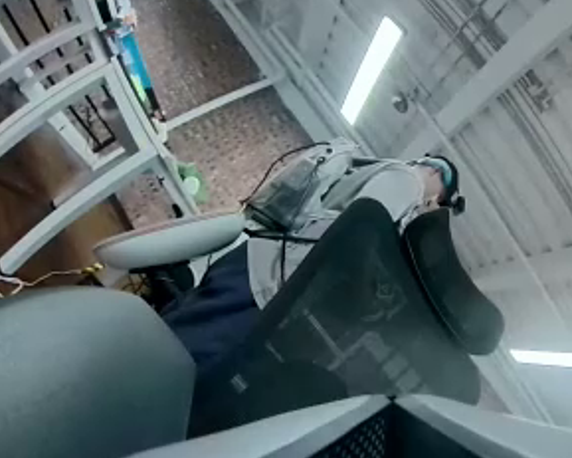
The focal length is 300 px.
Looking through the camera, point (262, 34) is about 12.1 ft away.
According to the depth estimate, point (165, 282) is 4.1 ft from the camera.
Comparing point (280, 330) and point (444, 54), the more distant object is point (444, 54).
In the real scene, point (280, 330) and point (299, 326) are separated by 0.1 ft, point to point.
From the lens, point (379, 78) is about 6.8 ft away.
